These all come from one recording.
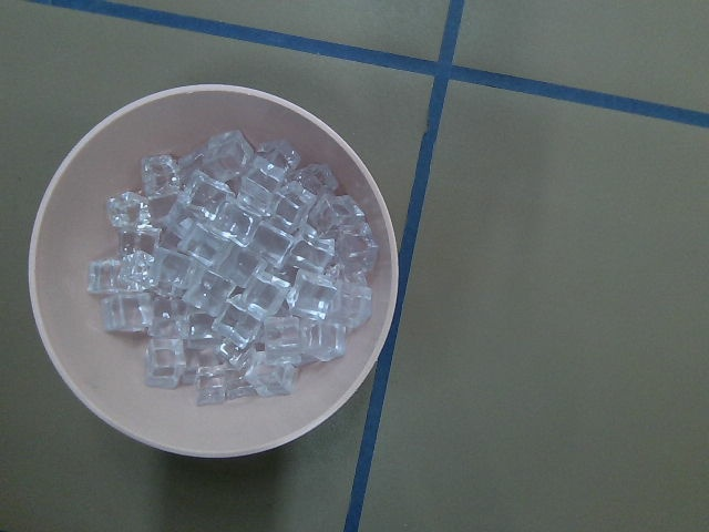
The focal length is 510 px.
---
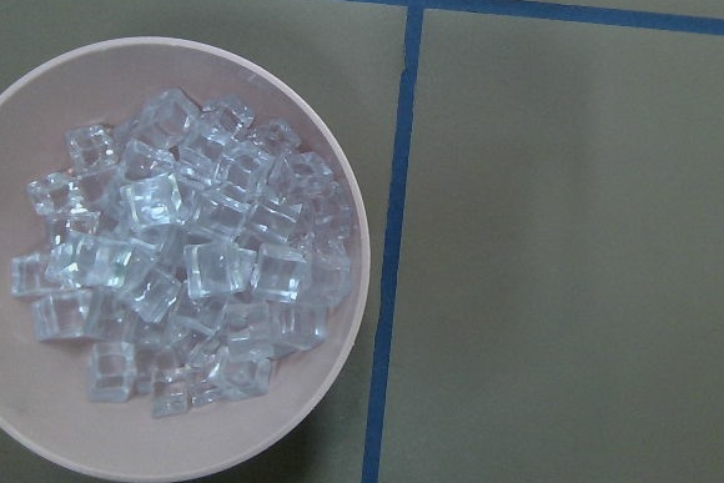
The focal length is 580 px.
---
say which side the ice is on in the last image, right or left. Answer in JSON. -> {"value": "left"}
